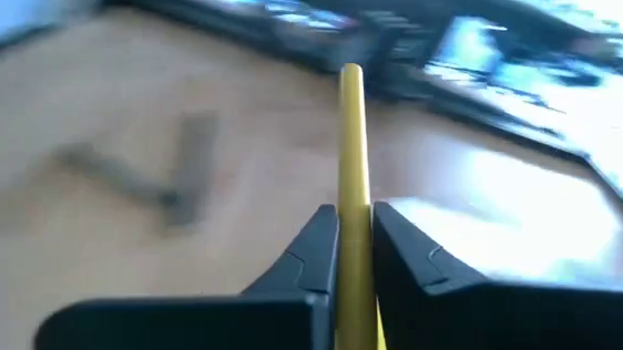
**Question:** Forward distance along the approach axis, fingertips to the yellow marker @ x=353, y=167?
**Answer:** 0.5 cm

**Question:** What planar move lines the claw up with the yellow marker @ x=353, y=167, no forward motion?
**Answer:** right by 0.2 cm, up by 1.5 cm

